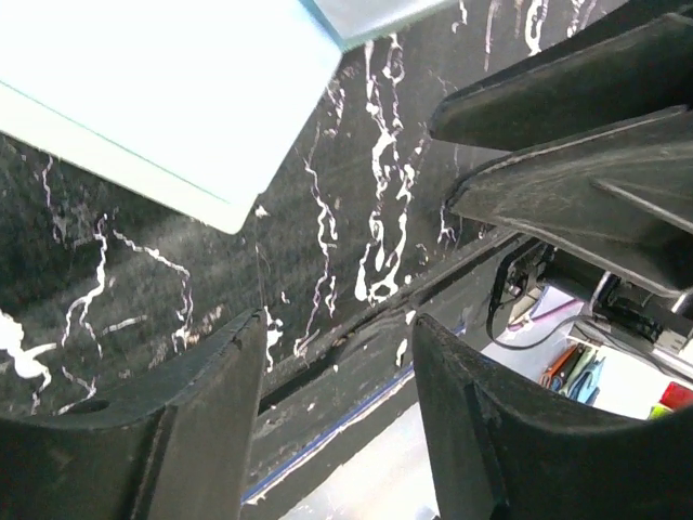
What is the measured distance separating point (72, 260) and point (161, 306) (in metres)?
0.04

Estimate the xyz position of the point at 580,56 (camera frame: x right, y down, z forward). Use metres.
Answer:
(0.062, -0.054, 0.123)

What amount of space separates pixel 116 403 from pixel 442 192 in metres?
0.25

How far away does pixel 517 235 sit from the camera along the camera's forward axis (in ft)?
1.37

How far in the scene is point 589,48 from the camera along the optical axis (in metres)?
0.12

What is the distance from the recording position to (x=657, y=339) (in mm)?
394

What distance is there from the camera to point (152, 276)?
0.17 m

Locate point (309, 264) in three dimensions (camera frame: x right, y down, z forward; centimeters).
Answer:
(-1.9, 0.3, 23.5)

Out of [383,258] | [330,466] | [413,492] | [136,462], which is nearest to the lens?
[136,462]

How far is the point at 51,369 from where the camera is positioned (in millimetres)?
161

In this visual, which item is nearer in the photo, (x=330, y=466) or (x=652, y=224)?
(x=652, y=224)

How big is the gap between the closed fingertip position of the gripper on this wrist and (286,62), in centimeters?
9.2

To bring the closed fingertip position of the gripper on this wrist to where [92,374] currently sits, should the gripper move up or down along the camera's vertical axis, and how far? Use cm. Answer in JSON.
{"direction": "down", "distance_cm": 2.4}

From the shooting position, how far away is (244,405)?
0.12 m

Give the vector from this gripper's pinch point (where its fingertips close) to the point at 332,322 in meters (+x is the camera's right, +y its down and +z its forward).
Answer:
(-0.005, 0.017, 0.125)

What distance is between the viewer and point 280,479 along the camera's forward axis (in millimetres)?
312

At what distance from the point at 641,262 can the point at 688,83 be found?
0.05 m

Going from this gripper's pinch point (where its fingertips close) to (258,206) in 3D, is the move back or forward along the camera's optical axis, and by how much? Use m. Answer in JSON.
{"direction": "forward", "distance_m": 0.045}

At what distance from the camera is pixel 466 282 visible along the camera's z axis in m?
0.39

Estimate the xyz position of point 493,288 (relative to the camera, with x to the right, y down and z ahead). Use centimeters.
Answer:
(13.7, 2.7, 43.8)

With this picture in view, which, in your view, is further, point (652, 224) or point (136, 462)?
point (652, 224)

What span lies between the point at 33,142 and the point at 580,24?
33.8cm

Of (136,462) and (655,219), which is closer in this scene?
(136,462)

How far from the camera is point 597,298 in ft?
1.43

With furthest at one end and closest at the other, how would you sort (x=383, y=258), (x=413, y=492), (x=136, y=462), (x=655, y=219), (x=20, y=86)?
(x=413, y=492)
(x=383, y=258)
(x=655, y=219)
(x=20, y=86)
(x=136, y=462)

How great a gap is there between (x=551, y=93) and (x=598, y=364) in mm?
795

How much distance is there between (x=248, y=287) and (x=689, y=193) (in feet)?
0.54
